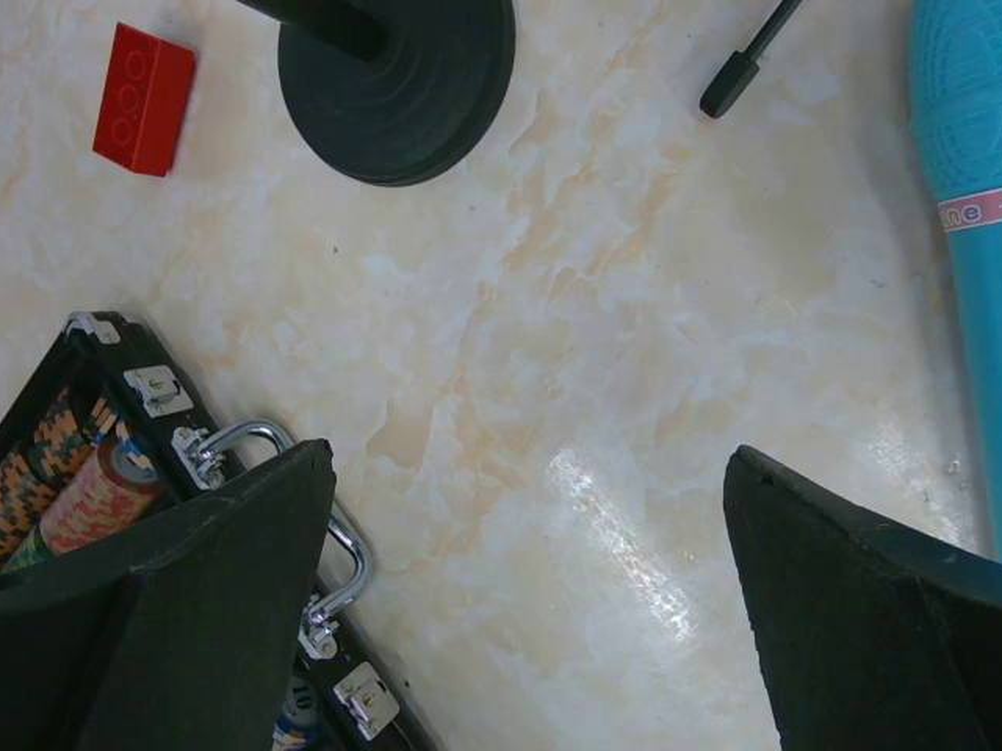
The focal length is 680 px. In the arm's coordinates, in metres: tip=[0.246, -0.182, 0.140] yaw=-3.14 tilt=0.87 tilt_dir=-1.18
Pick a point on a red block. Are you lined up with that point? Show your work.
Red block: pixel (152, 66)
Where the gripper would land if lowered straight down: (653, 400)
Gap right in the picture ≈ -0.233 m
Gap up in the picture ≈ 0.149 m
Picture right, in the arm's axes = (cos(yaw), sin(yaw)) = (cos(-3.14), sin(-3.14)) = (-1.000, -0.002)
Picture up, in the arm's axes = (-sin(yaw), cos(yaw)) = (0.002, -1.000)
Move = gap right * picture right + gap up * picture up = -0.233 * (-1.000, -0.002) + 0.149 * (0.002, -1.000) = (0.233, -0.149) m
Target = tip + move = (0.246, -0.182) + (0.233, -0.149) = (0.479, -0.331) m
Distance to move = sqrt(0.233^2 + (-0.149)^2) = 0.277 m
Lined up (within 0.02 m)? 0.277 >= 0.02, so no
